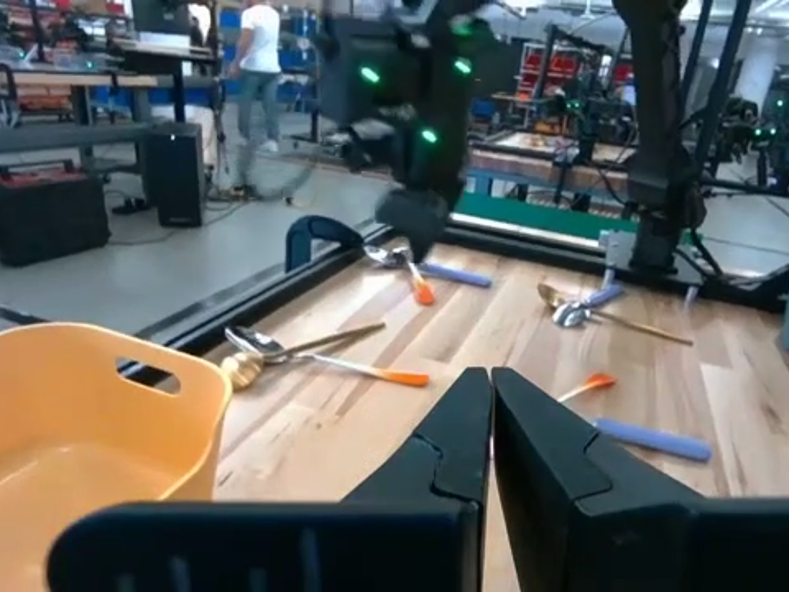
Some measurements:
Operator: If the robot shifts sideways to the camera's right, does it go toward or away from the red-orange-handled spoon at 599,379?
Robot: Toward.
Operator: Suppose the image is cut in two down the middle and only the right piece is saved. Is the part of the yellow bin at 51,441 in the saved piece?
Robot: No.
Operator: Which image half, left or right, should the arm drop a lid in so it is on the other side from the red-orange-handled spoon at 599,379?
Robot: Left.
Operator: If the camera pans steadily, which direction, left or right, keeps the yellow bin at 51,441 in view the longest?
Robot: Left.
